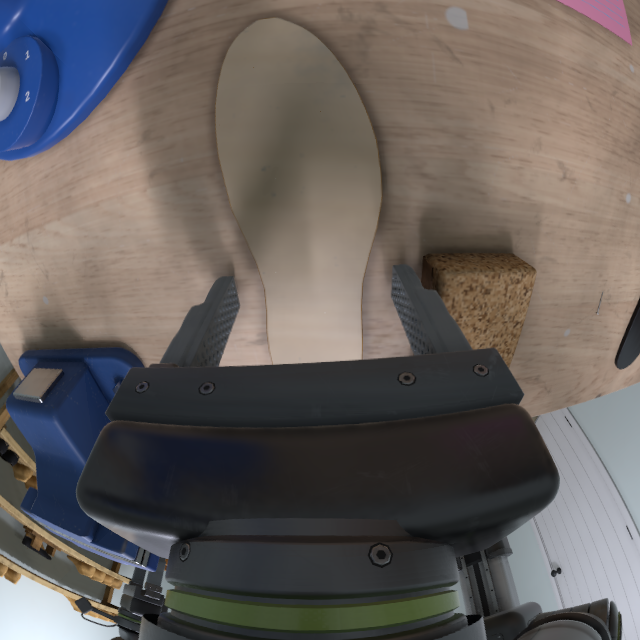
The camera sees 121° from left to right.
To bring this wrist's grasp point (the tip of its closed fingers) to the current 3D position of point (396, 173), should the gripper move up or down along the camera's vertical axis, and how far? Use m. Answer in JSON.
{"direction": "up", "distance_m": 0.055}

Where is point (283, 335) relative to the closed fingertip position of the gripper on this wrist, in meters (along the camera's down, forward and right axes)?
(0.028, 0.017, -0.018)

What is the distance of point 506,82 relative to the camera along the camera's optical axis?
0.346ft

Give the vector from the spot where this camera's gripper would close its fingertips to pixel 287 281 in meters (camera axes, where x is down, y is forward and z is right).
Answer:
(-0.002, 0.000, -0.014)

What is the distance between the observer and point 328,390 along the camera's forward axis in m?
0.07

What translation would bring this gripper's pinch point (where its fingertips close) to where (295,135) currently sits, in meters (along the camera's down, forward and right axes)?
(-0.067, -0.040, -0.008)

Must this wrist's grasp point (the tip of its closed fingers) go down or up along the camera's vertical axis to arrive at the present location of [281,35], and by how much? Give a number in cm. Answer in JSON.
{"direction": "up", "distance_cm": 11.3}

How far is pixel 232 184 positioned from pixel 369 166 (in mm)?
67

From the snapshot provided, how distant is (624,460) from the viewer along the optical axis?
80.6cm

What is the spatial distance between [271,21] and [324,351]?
0.614 ft

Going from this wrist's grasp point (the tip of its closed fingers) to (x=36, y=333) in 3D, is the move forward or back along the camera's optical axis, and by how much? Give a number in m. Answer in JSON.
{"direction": "forward", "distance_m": 0.024}

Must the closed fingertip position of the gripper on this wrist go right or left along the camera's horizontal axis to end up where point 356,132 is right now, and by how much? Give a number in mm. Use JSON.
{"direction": "right", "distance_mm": 21}

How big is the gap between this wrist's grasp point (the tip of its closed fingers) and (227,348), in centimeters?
7.5

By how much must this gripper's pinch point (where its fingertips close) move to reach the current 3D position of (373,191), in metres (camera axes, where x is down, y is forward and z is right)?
(-0.044, -0.025, 0.030)

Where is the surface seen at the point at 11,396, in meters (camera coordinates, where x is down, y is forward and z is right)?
(0.061, 0.146, -0.247)

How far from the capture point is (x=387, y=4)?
0.289ft

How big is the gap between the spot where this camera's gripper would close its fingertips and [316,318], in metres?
0.02

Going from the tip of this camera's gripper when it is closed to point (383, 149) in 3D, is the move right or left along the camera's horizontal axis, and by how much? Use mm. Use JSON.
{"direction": "right", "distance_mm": 35}

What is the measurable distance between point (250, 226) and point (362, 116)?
0.08 metres

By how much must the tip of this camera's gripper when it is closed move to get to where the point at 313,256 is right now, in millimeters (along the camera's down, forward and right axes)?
(-14, -8, 0)
